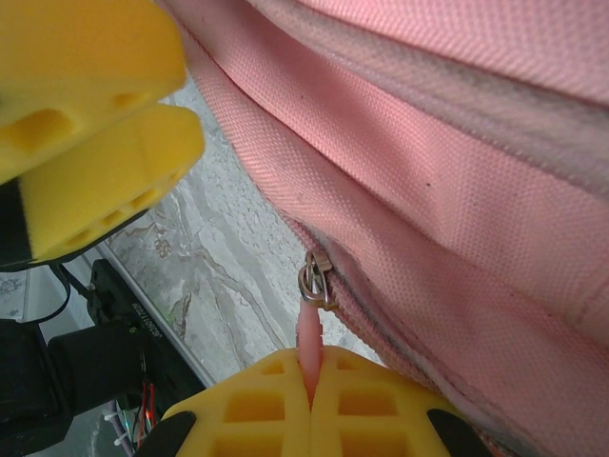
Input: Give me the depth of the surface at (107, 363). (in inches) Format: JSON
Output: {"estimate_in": 11.2}
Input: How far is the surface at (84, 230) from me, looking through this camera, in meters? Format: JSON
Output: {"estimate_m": 0.116}
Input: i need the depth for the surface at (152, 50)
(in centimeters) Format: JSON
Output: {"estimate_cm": 6.8}
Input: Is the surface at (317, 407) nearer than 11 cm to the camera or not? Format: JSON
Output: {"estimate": true}
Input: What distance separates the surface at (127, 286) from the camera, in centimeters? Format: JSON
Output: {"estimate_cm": 34.1}
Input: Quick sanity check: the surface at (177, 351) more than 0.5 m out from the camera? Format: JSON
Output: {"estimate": false}
